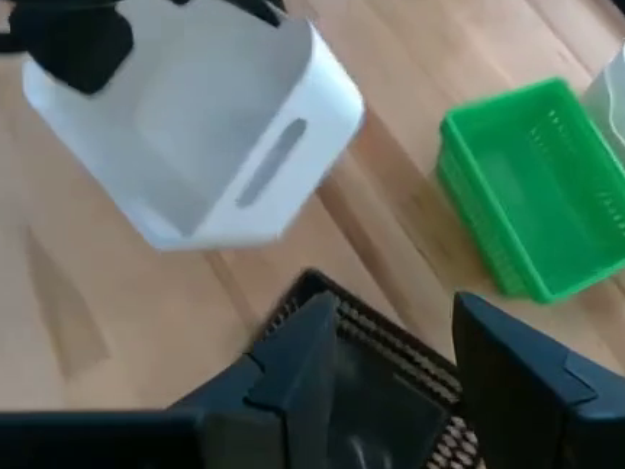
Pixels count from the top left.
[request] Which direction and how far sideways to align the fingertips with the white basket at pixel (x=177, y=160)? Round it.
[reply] 4 inches left
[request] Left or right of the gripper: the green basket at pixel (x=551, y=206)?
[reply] right
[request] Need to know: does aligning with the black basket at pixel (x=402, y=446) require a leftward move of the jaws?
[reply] no
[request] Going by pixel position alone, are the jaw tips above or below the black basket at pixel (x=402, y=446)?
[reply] above
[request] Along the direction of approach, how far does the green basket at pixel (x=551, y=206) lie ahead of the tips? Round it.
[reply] 11 inches
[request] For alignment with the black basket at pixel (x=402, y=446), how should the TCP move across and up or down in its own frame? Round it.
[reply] 1 inch right / 8 inches down
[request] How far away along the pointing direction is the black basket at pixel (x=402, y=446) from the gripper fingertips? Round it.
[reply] 6 inches
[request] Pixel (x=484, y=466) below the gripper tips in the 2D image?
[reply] yes
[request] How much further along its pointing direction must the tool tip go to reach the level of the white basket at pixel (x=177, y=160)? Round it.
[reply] 7 inches
